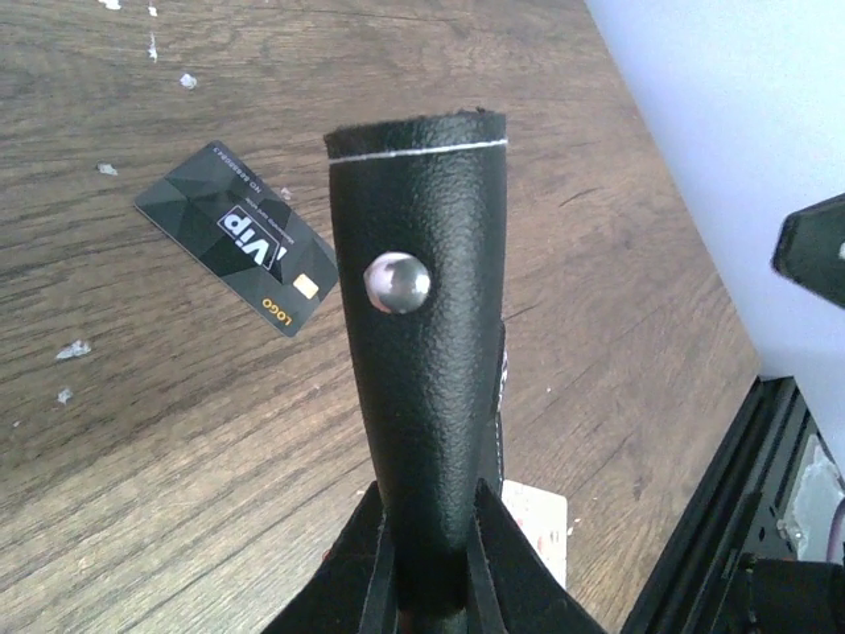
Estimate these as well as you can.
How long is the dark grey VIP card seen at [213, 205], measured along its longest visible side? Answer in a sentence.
At its longest, the dark grey VIP card seen at [213, 205] measures roughly 85 millimeters.

